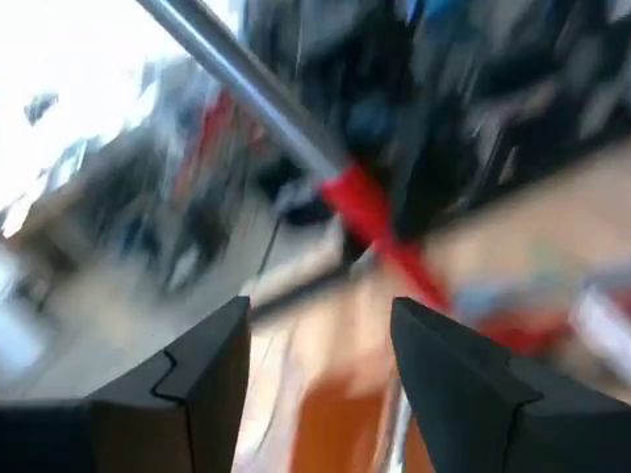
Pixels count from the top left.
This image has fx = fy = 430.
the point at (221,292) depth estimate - 3738 millimeters
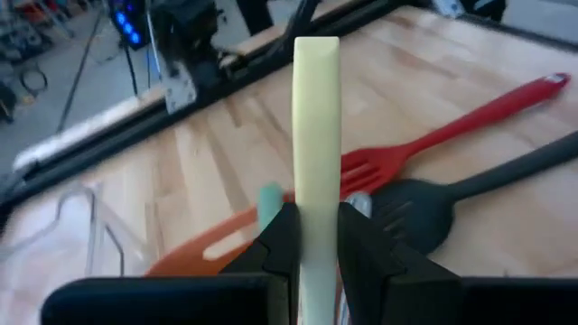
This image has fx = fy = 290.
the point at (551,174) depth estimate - 236 millimeters
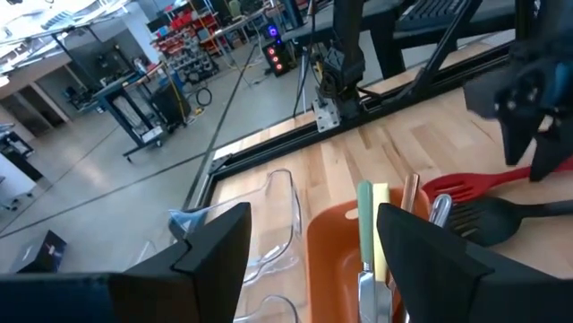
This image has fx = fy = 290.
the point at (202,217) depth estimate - 613 millimeters
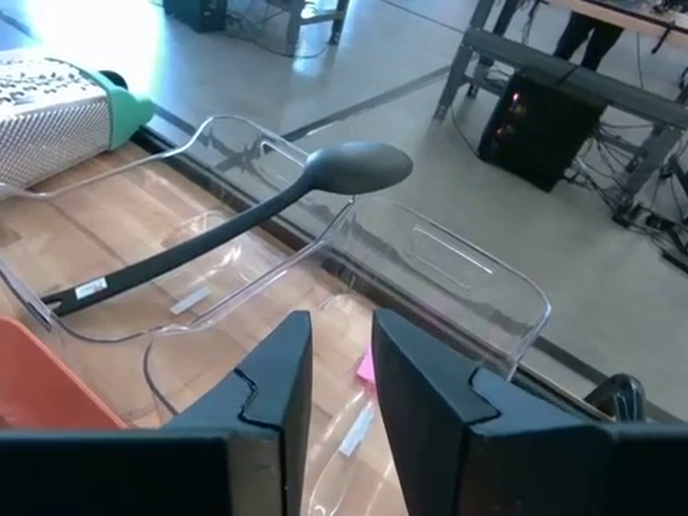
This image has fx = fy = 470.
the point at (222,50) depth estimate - 3086 millimeters
